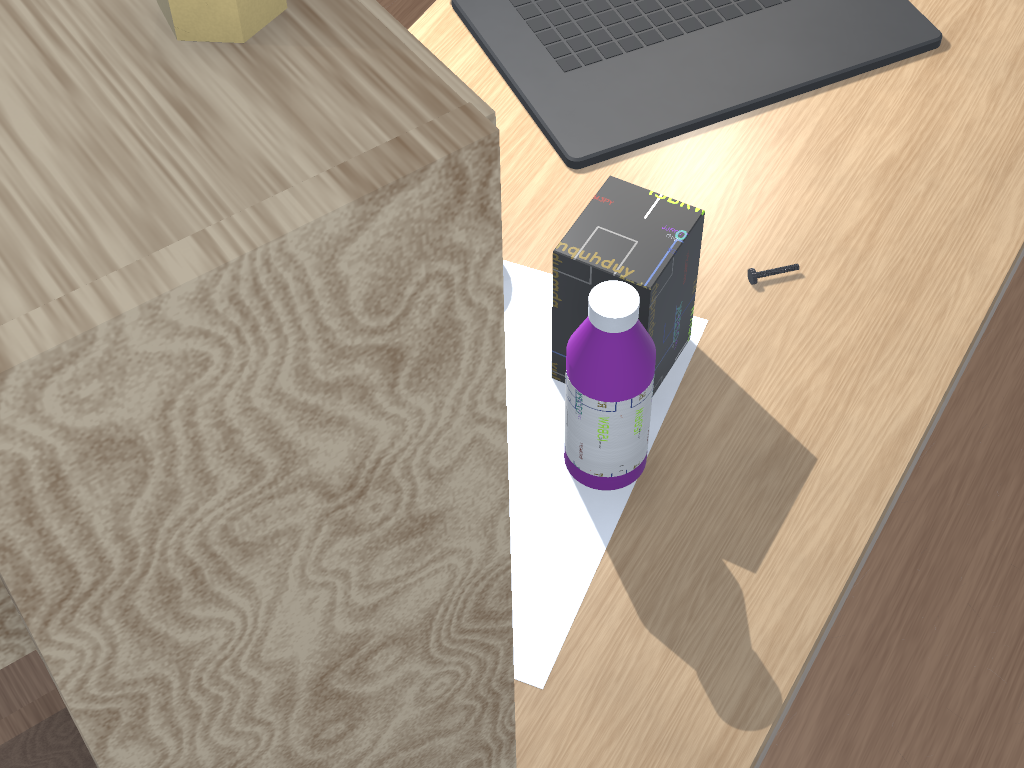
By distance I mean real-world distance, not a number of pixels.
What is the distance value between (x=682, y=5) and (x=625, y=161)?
0.187 meters

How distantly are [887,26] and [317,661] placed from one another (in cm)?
93.9

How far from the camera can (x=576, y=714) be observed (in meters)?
0.904

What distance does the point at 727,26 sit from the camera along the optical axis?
1.287m

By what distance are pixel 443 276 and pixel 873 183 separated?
826 millimetres

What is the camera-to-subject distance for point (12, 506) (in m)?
0.378

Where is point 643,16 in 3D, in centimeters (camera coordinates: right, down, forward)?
(11.1, -30.9, 129.5)

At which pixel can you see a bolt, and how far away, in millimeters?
[770, 272], 1115 millimeters

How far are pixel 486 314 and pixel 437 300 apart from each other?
23 mm

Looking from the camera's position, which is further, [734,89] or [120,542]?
[734,89]

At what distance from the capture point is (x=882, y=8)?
4.262ft

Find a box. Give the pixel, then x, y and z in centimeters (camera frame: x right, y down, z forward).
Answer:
(635, 256), at (7.7, -8.0, 96.2)

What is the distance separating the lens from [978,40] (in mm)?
1289

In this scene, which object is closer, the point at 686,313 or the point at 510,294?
the point at 686,313

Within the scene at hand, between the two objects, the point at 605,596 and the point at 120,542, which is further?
the point at 605,596

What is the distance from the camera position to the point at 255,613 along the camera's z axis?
476mm

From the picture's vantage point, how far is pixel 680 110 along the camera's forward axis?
1.221 meters

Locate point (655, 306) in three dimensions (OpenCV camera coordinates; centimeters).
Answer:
(9.0, -4.9, 96.9)

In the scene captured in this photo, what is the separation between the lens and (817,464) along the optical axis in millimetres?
1016
